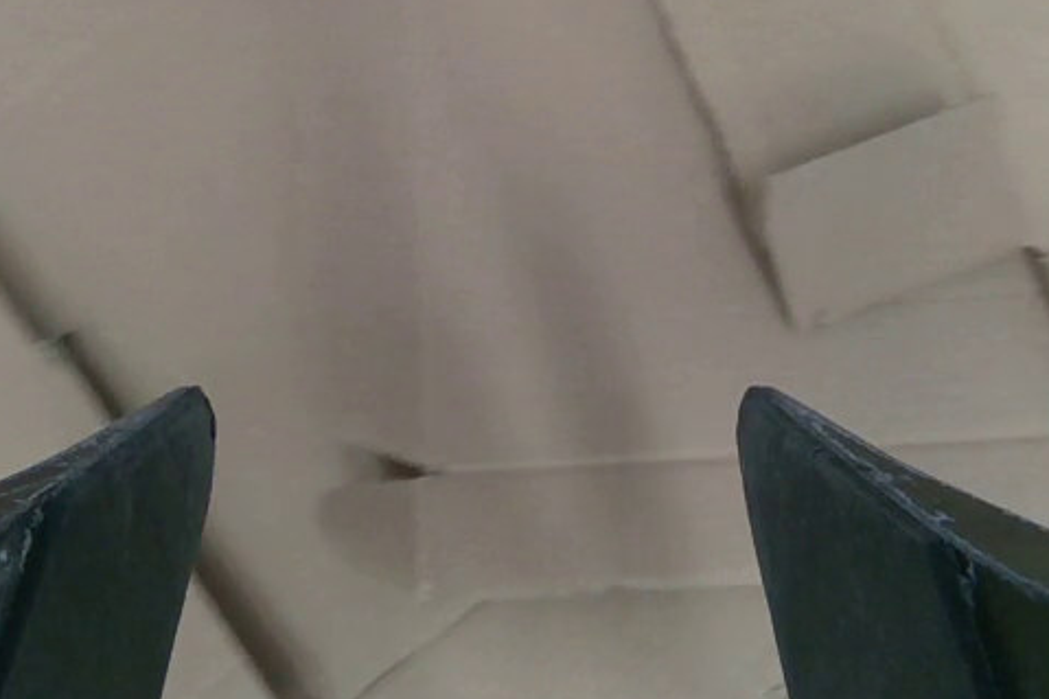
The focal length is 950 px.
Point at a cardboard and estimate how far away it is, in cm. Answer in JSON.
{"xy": [896, 213], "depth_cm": 21.8}
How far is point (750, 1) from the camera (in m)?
0.235
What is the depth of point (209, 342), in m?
0.242
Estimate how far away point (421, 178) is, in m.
0.239
